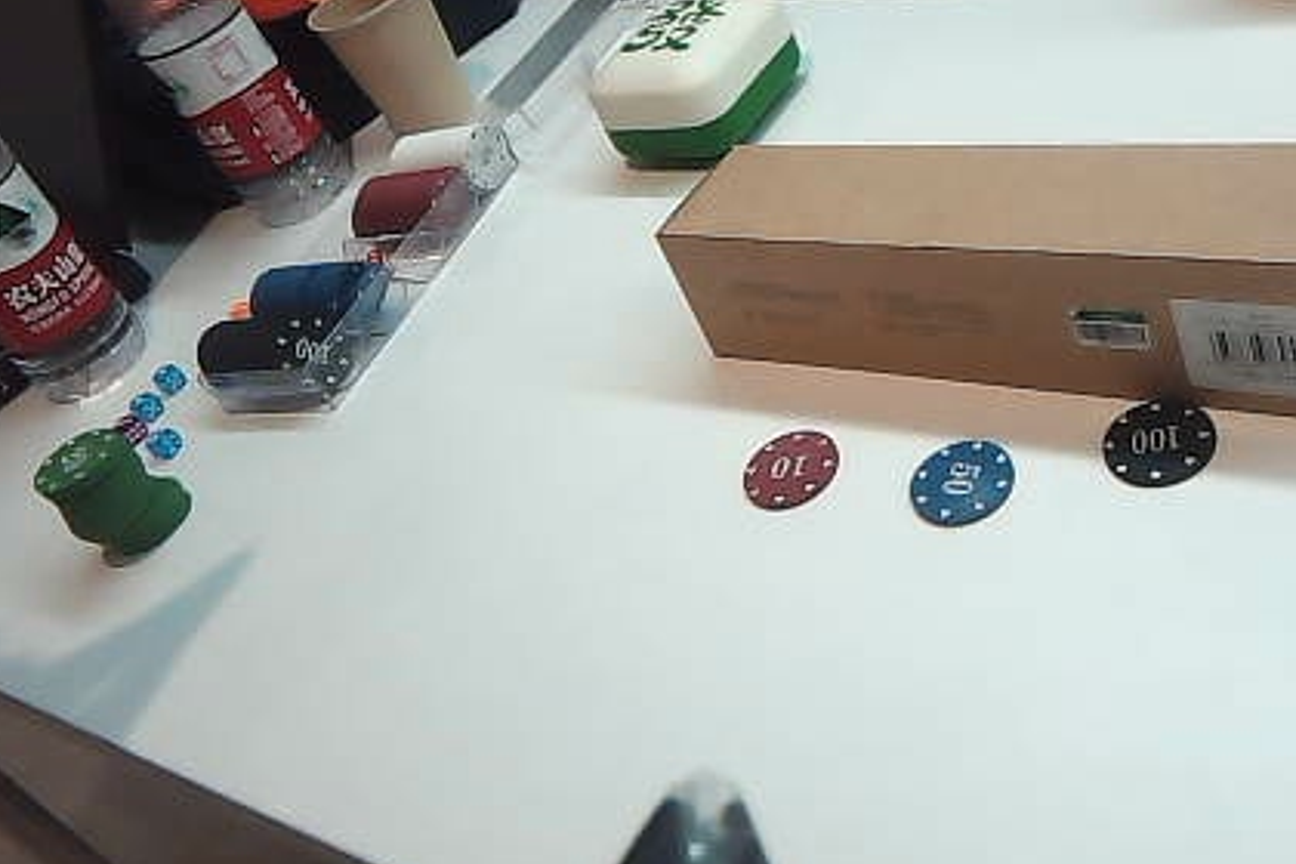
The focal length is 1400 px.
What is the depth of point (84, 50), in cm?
81.6
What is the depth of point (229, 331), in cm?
70.3
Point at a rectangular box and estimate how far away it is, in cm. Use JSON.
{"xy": [1229, 276], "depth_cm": 44.6}
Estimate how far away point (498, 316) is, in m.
0.702
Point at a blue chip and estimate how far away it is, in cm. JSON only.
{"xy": [961, 479], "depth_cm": 50.1}
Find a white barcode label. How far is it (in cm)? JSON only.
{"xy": [1242, 347], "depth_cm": 46.2}
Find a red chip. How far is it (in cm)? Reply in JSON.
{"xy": [791, 470], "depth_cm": 53.7}
